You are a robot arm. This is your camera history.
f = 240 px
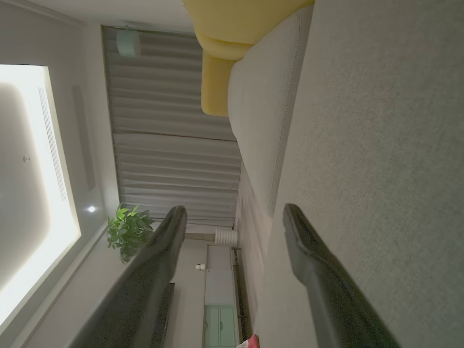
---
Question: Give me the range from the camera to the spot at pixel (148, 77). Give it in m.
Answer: 3.58

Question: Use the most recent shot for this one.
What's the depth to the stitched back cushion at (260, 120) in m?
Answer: 0.73

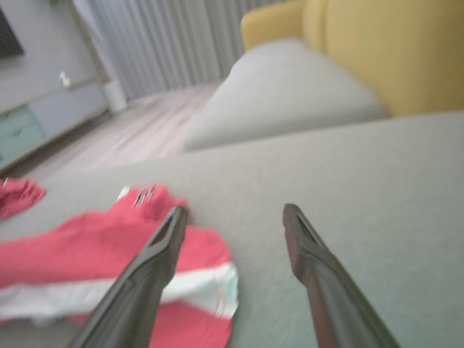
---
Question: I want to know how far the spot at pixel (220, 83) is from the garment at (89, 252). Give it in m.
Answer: 3.45

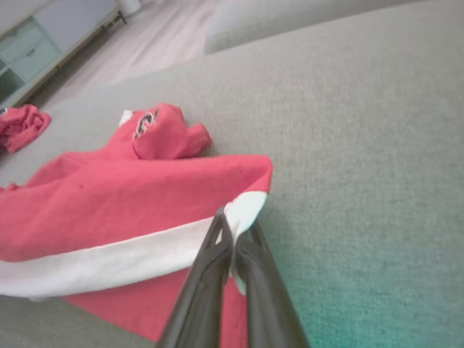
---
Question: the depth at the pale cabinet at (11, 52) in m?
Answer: 1.69

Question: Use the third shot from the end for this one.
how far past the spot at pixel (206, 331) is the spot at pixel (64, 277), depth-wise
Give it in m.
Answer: 0.82

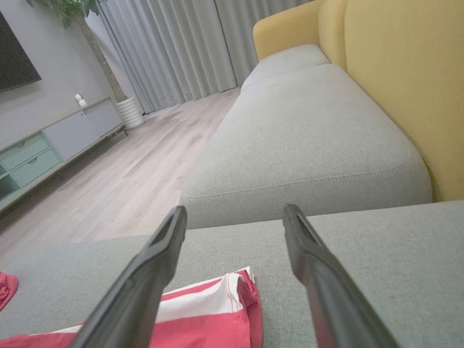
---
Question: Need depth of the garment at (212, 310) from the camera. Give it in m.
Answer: 0.21

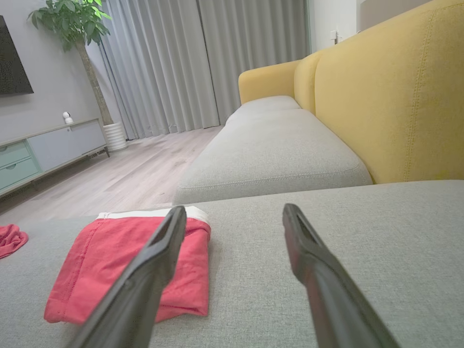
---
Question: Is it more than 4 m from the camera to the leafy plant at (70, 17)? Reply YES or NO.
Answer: NO

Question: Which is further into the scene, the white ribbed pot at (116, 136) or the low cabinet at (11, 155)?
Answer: white ribbed pot

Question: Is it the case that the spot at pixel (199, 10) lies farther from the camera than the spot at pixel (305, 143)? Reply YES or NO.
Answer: YES

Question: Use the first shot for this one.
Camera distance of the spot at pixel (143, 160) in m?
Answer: 3.97

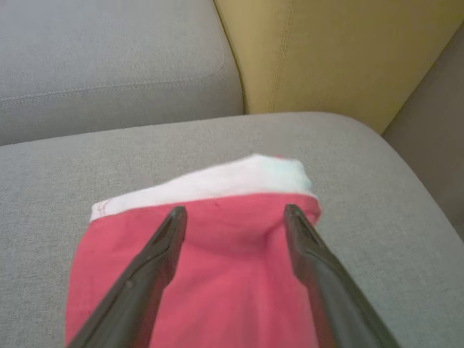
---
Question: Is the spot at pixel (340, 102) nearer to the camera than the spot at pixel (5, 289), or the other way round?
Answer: spot at pixel (5, 289)

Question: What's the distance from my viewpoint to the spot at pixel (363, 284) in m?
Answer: 0.19

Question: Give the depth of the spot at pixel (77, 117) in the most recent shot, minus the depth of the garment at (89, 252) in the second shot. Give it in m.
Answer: 0.22

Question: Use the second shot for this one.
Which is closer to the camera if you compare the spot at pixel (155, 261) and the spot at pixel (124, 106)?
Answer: spot at pixel (155, 261)

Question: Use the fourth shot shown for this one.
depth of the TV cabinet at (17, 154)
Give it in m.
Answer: 1.83

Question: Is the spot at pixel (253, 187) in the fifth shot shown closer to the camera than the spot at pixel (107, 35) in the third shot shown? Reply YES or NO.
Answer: YES

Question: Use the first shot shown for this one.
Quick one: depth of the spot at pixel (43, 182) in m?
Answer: 2.64

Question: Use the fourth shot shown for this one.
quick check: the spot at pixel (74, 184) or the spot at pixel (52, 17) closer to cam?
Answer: spot at pixel (74, 184)

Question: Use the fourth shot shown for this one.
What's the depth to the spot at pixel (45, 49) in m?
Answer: 2.58

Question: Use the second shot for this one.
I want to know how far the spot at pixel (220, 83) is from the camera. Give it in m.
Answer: 3.40

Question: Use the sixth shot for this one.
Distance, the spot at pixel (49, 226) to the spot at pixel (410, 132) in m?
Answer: 0.61

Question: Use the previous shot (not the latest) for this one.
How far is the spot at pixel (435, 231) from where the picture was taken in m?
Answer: 0.28

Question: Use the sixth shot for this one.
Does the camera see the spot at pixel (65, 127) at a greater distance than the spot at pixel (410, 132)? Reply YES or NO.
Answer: NO

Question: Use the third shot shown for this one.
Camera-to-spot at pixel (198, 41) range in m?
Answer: 1.54

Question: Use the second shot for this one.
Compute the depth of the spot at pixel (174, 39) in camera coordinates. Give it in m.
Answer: 3.52

